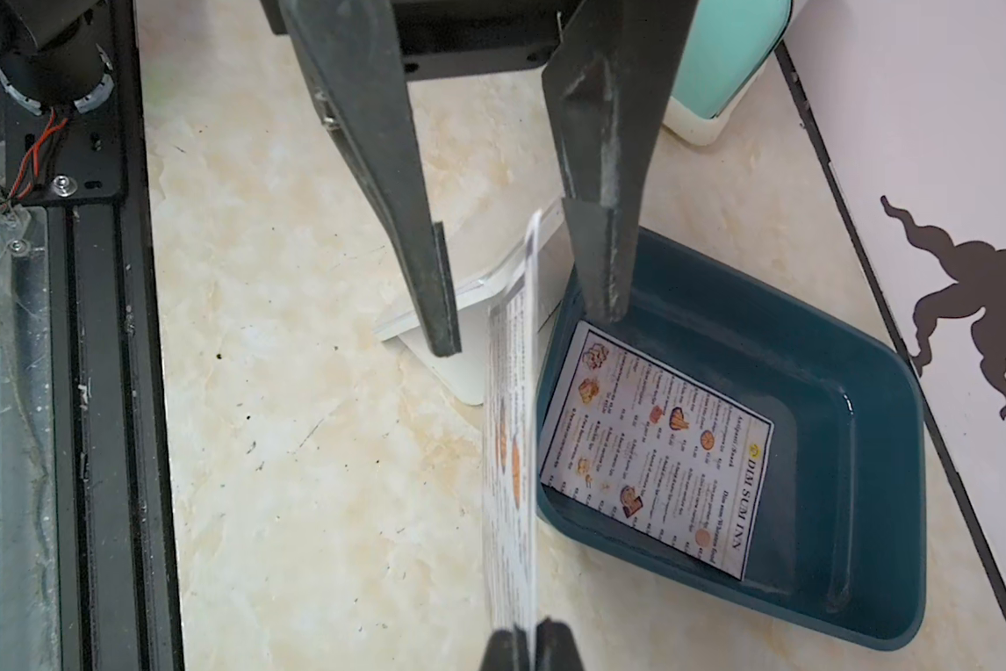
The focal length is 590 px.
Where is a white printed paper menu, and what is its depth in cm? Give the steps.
Location: (656, 450)
Opposite edges: (624, 521), (694, 381)
Span in the image = √((694 - 624)² + (521 - 381)²) = 157 px
True span ≈ 13.9 cm
Depth = focal length · true span / span in the image = 590 · 13.9 / 157 = 52.2 cm
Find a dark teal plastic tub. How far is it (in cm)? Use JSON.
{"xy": [837, 560], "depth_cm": 54.0}
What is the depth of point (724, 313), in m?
0.56
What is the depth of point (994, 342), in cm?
61.4
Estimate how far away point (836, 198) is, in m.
0.73
